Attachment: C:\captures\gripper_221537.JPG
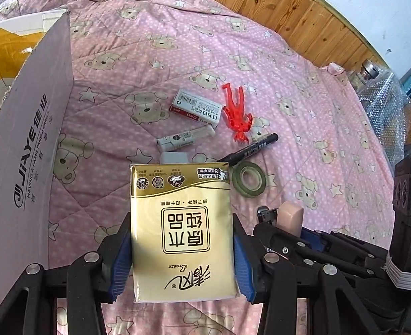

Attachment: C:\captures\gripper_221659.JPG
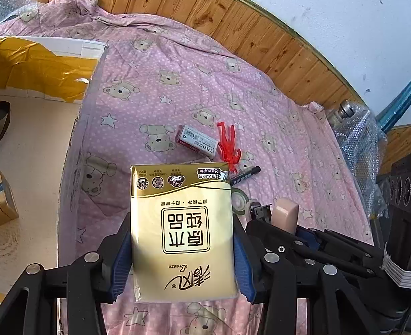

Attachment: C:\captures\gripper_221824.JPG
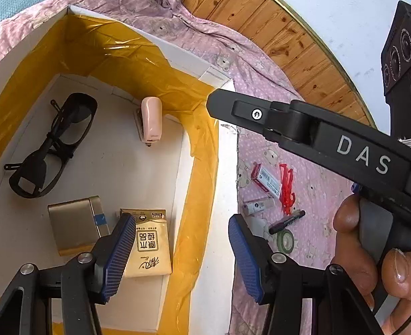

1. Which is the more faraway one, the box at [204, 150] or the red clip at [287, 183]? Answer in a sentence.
The red clip lies farther out.
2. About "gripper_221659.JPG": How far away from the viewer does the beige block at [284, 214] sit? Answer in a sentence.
I'd say 15.3 cm.
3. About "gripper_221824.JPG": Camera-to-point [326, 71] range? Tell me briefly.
Estimated at 52.4 cm.
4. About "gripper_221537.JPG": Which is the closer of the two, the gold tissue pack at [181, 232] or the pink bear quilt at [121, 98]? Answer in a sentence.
The gold tissue pack is nearer.
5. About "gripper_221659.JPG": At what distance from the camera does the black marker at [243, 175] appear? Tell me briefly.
Approximately 36.7 cm.
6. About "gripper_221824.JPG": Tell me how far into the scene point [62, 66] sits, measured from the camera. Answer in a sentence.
I'd estimate 20.6 cm.
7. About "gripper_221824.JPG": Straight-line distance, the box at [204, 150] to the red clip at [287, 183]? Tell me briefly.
Approximately 26.5 cm.
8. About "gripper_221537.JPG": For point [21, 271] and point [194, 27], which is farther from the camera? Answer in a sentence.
My answer is point [194, 27].
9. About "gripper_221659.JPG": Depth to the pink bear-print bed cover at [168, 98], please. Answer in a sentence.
It's about 39.4 cm away.
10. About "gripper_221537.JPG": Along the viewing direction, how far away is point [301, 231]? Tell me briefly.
17.0 cm.
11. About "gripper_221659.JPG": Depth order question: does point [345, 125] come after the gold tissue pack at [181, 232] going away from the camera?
yep
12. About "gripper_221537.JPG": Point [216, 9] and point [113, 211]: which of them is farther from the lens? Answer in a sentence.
Point [216, 9] sits farther back.
